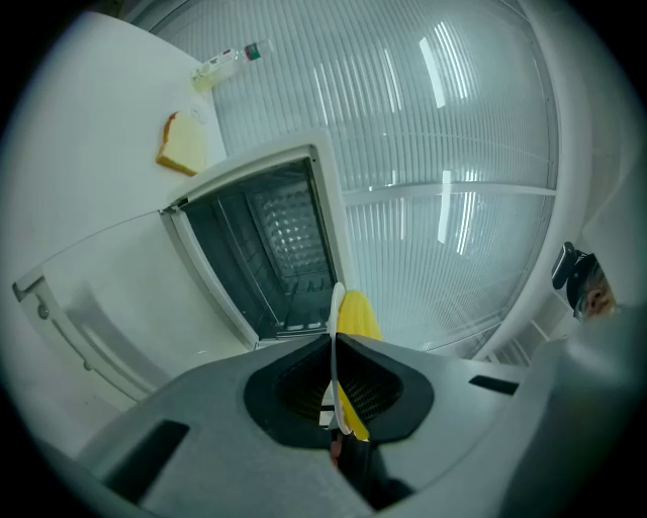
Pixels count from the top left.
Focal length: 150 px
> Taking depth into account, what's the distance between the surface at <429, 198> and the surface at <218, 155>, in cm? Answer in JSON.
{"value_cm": 64.5}
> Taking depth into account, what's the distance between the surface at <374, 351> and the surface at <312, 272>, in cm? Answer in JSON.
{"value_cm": 42.9}
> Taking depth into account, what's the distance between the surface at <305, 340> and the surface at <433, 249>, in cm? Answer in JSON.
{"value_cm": 59.3}
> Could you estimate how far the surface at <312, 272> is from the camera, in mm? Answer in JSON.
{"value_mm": 498}
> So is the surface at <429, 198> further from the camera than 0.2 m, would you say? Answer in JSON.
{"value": true}
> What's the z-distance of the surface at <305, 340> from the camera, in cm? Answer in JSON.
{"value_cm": 9.4}
